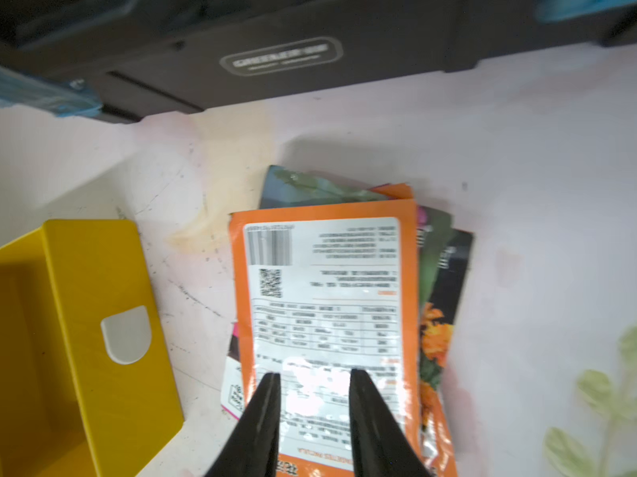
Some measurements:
Do you know how far the fingertips are from the top orange packet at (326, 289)? (in centimetres) Roughly is fine. Number only.

7

